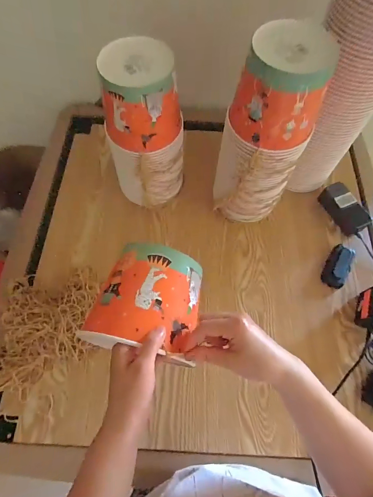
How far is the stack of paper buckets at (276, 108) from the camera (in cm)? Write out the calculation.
Edge pixels: (305, 19), (237, 221)
Real span ≈ 42.6 cm
Apparent span = √((305 − 237)² + (221 − 19)²) = 213 px
Focal length ≈ 300 px
Depth = focal length × real span / apparent span = 300 × 42.6 / 213 = 60.0 cm
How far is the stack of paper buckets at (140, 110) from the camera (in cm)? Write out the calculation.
Edge pixels: (131, 36), (155, 206)
Real span ≈ 36.5 cm
Apparent span = √((155 − 131)² + (206 − 36)²) = 172 px
Depth = focal length × real span / apparent span = 300 × 36.5 / 172 = 63.7 cm
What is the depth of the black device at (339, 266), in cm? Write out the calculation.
Edge pixels: (347, 247), (329, 287)
Real span ≈ 10.2 cm
Apparent span = √((347 − 329)² + (287 − 247)²) = 44 px
Depth = focal length × real span / apparent span = 300 × 10.2 / 44 = 69.5 cm
